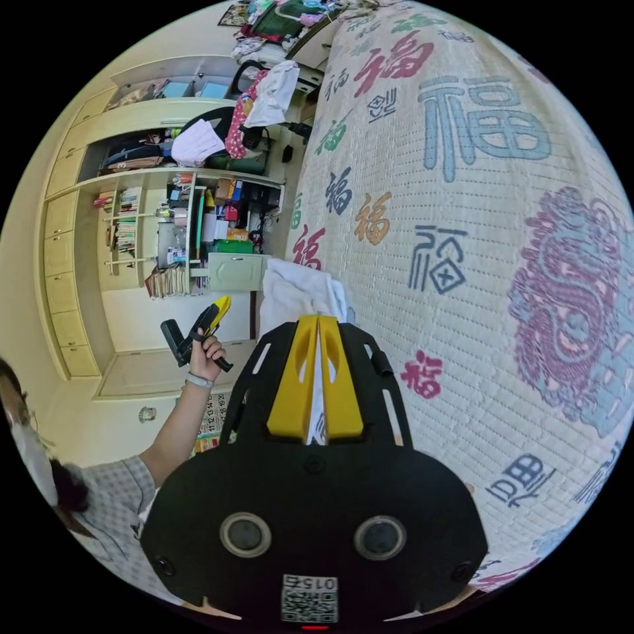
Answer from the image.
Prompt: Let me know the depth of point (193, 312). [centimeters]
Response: 201.3 centimeters

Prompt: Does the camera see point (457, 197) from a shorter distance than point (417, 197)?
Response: yep

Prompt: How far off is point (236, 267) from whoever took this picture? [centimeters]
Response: 164.0 centimeters

